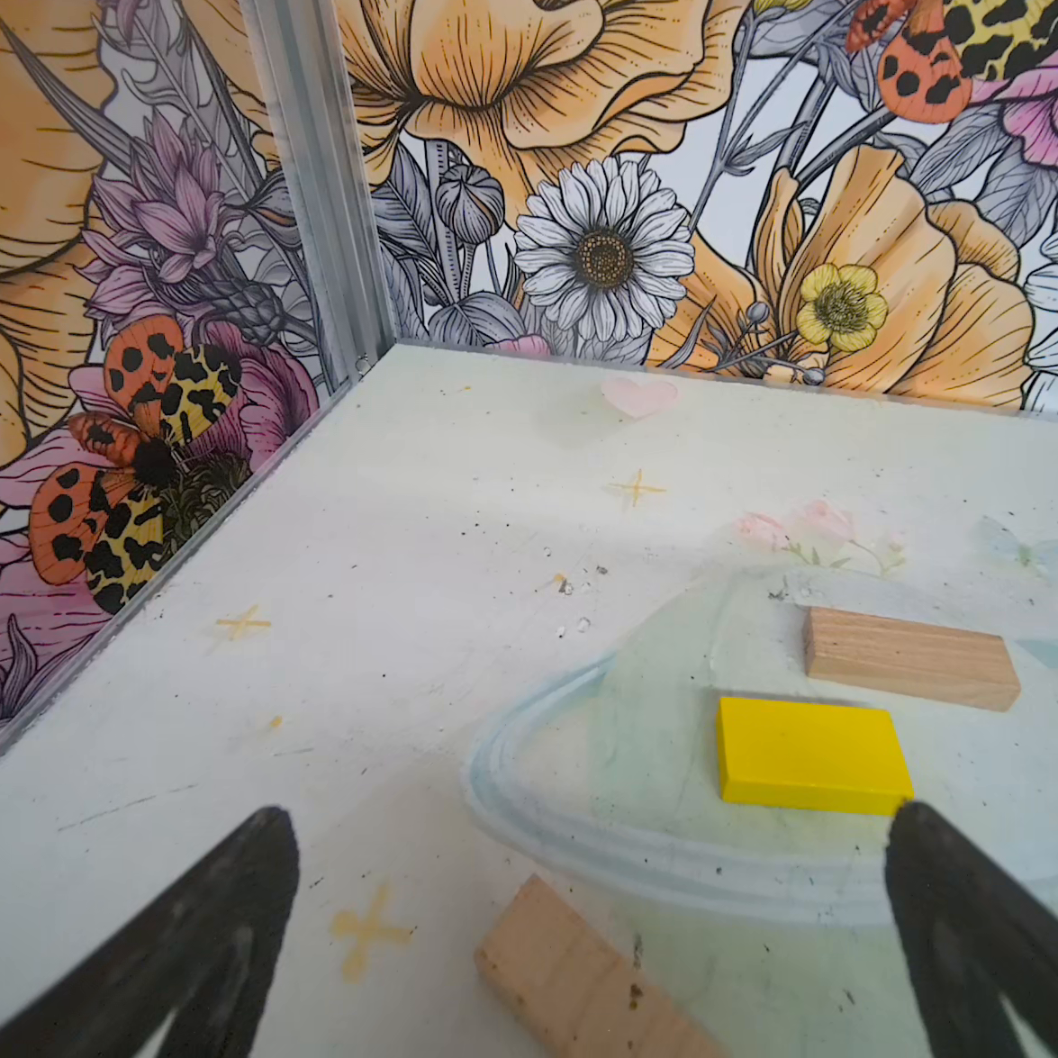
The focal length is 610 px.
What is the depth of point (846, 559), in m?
0.295
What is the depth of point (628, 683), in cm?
24.2
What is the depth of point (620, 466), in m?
0.349
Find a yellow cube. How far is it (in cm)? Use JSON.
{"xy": [806, 755], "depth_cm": 20.5}
